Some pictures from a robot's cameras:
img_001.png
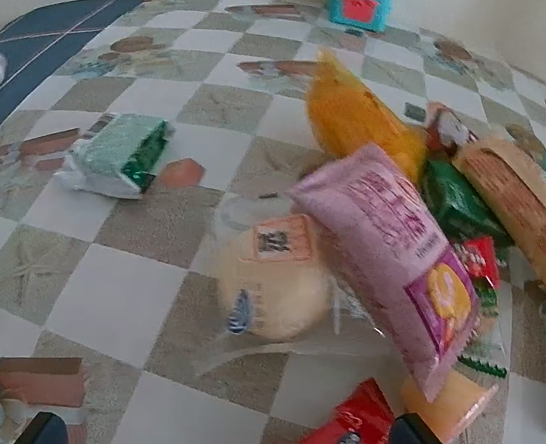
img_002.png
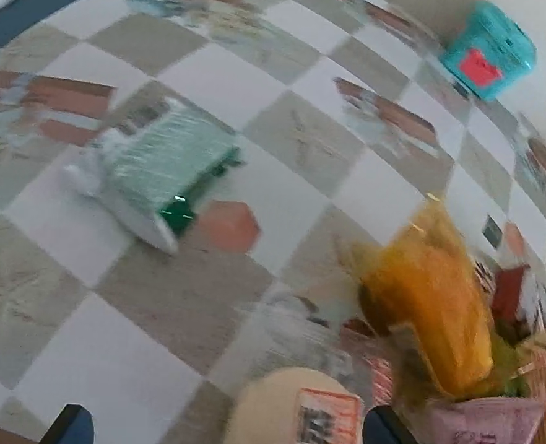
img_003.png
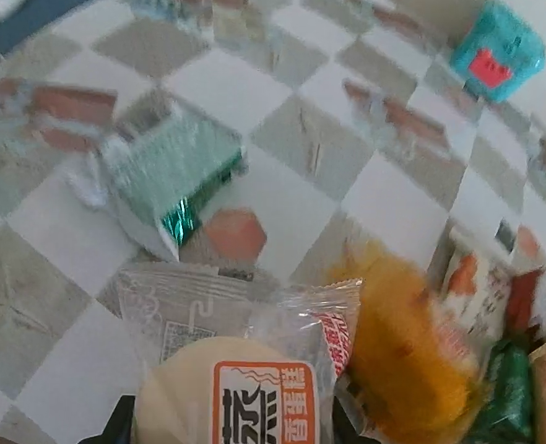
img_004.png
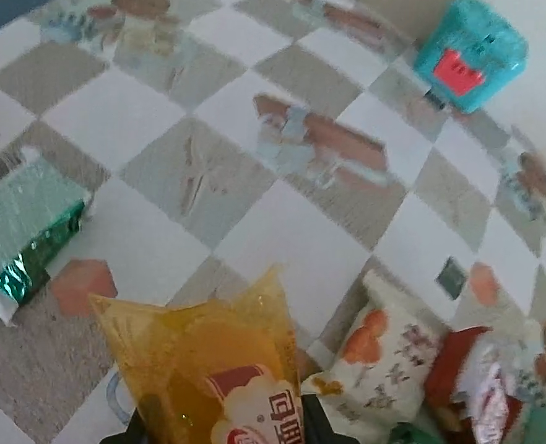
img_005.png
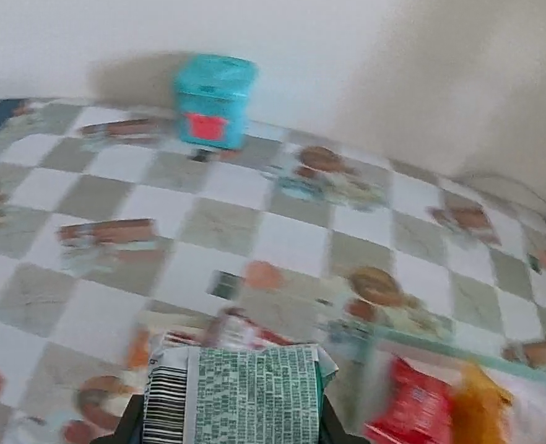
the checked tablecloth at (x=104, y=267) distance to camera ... 30.2cm
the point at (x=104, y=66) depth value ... 44.9cm
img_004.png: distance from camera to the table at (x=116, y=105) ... 20.9cm
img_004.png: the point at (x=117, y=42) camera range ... 23.5cm
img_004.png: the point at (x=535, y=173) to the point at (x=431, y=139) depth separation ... 4.8cm
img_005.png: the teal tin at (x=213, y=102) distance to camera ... 37.9cm
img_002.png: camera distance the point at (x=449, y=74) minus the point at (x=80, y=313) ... 21.4cm
